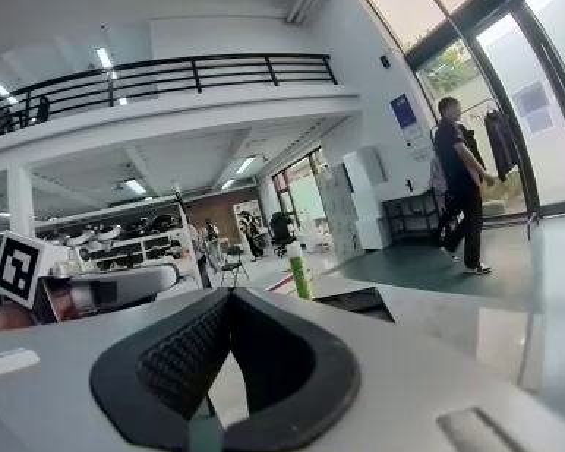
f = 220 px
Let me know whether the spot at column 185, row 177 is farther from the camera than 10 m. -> no
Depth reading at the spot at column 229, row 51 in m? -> 2.97 m
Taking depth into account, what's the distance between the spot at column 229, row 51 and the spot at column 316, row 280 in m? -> 3.86 m
